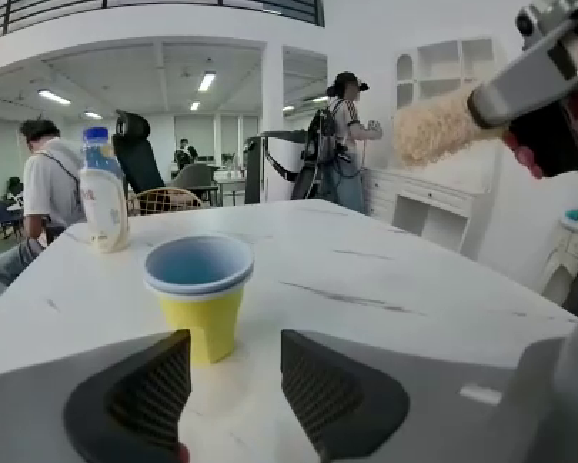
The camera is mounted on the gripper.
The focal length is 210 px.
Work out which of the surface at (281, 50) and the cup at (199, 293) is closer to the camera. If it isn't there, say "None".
I'd say the cup at (199, 293).
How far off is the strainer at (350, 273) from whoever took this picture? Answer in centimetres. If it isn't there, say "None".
None
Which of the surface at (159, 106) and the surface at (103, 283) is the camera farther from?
the surface at (159, 106)
